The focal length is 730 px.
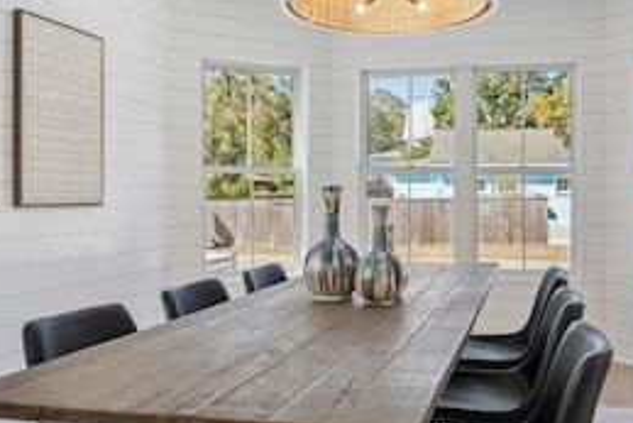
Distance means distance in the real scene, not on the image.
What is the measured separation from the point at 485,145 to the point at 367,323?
10.5 ft

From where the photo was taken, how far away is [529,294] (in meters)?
4.95

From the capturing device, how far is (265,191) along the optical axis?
5.14m

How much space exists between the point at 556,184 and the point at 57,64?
3.24 meters

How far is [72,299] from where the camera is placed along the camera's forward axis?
3.93 metres

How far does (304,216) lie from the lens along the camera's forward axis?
17.1 feet

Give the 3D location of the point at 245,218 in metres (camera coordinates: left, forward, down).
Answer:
(0.46, 5.09, 0.04)

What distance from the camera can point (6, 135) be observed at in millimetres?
3457

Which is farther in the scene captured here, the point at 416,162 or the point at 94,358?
the point at 416,162

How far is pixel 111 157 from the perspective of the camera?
13.9ft

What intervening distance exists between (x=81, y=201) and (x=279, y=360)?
8.27ft

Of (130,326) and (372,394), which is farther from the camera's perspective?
(130,326)

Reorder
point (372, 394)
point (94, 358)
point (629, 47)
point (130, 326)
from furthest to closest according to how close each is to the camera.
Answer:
point (629, 47), point (130, 326), point (94, 358), point (372, 394)

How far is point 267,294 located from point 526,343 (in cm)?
111

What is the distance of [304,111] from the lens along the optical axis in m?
5.19

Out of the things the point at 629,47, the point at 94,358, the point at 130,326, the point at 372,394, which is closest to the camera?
the point at 372,394

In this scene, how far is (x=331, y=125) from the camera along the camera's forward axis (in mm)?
5271

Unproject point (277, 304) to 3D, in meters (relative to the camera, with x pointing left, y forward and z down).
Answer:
(0.12, 2.55, 0.32)

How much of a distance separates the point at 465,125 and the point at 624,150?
3.60 ft

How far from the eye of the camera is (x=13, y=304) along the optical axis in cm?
353

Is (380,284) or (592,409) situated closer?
(592,409)

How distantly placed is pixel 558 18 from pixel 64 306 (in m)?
3.60

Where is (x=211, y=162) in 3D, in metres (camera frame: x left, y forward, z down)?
(0.68, 4.99, -0.34)
